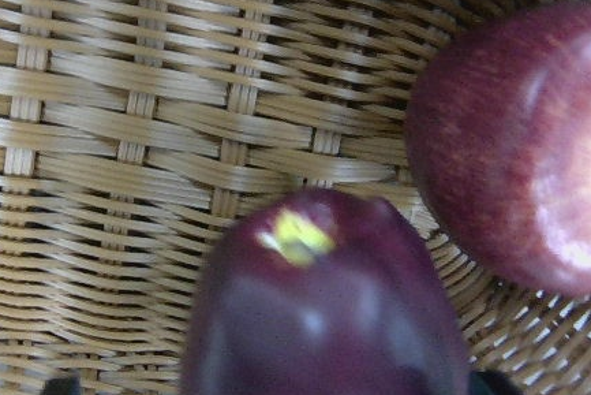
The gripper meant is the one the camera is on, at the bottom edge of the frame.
alignment offset from the gripper's centerline to the red apple @ (531, 116) = right 0.06 metres, then up 0.07 metres
the maroon apple @ (325, 360) from gripper fingertips = 0.02 metres
